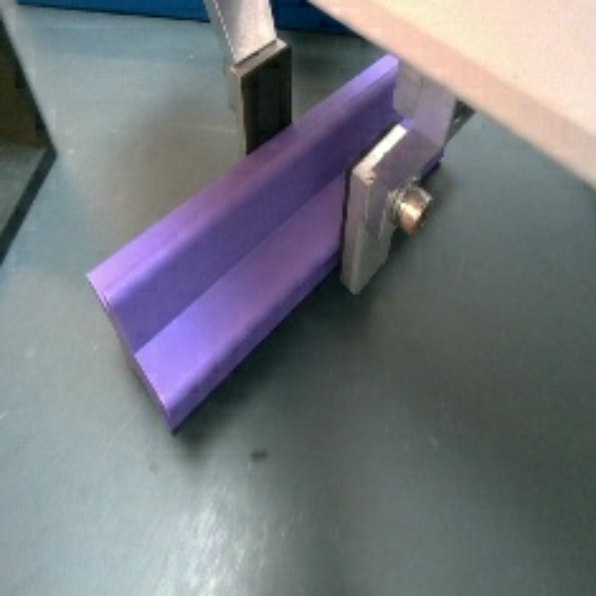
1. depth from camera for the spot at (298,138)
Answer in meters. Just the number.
0.131
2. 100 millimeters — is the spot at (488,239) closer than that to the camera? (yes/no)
No
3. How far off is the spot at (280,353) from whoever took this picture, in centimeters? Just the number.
13.8
